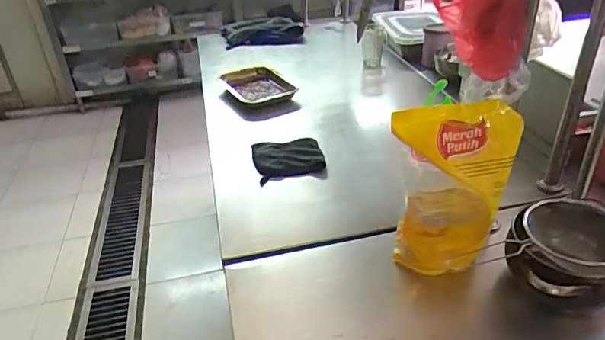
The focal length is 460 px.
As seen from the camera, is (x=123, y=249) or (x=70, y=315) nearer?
(x=70, y=315)

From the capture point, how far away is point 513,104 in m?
0.684

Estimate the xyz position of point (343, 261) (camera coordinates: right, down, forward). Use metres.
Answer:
(0.074, 0.166, 0.824)

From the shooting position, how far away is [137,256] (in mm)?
2190

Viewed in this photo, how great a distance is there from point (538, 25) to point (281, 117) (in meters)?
0.757

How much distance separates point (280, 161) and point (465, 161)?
49.4cm

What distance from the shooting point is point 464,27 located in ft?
2.176

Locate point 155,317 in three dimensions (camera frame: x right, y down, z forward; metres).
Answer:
(-0.592, 0.595, 1.839)

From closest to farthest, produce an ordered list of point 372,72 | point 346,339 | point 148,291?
point 346,339
point 372,72
point 148,291

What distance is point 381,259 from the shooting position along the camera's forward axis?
0.804 metres

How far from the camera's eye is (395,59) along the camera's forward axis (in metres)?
1.780

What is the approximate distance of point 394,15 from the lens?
2248mm

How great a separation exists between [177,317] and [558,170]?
1.484m

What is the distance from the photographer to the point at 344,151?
1.155 meters

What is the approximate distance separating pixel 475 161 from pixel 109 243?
2.166 m

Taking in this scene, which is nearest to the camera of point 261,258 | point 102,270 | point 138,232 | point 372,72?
point 261,258

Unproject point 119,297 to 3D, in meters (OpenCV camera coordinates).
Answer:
(-0.797, 0.555, 1.980)

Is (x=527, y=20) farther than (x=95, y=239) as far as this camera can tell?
No

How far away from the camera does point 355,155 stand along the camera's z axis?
1.148 metres

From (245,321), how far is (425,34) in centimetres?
131.9

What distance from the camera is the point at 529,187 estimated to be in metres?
0.980

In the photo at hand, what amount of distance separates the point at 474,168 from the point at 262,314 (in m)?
0.393

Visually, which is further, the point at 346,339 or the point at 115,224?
the point at 115,224
